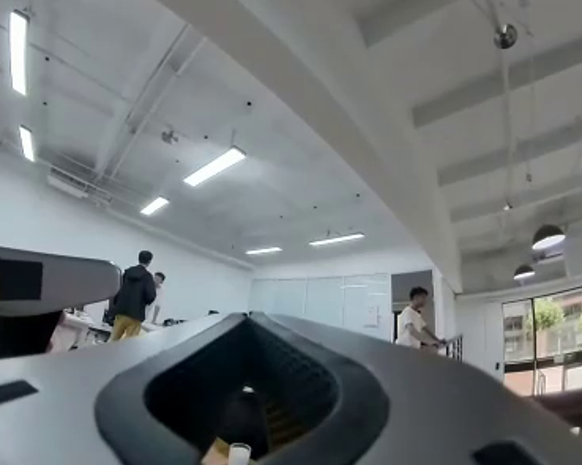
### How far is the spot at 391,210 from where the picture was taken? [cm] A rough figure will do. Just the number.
211

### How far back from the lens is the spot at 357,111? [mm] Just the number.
1240

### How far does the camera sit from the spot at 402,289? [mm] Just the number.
5267

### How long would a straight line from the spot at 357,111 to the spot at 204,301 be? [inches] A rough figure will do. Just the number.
257

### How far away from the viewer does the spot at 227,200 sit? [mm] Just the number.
5630

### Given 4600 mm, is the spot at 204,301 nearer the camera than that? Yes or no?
No.

